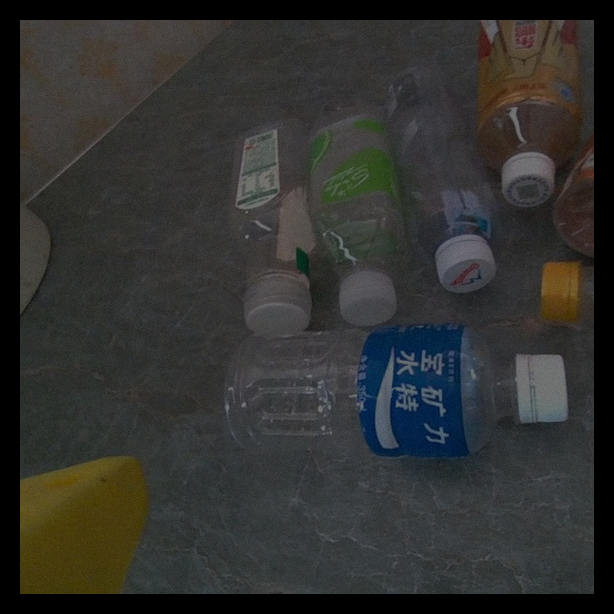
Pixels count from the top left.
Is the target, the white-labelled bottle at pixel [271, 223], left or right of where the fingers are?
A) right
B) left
B)
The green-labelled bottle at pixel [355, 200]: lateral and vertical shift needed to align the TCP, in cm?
Left by 1.4 centimetres; up by 0.6 centimetres
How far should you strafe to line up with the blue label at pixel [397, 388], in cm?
Right by 0.8 centimetres
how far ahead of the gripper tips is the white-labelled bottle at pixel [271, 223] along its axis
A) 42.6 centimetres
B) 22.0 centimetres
B)
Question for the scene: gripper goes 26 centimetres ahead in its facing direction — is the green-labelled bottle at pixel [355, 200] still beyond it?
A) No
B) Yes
A)
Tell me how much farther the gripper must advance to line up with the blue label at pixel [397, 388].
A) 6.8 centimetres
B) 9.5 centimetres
B)
